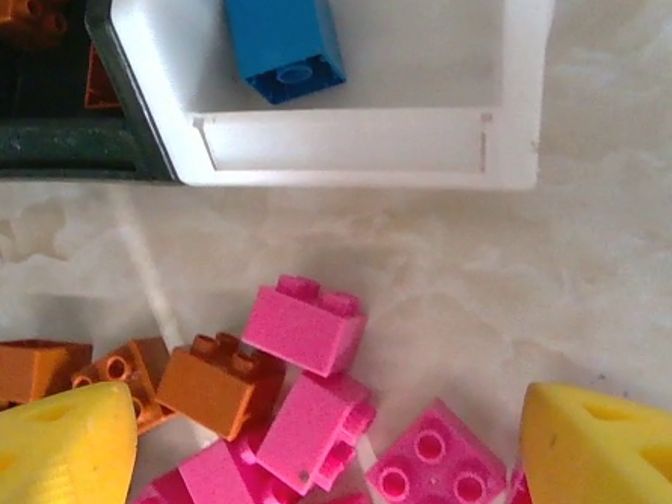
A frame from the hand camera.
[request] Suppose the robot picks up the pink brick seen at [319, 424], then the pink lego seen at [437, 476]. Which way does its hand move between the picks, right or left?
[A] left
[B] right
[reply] B
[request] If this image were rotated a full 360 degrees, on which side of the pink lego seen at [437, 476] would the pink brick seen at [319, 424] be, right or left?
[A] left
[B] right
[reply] A
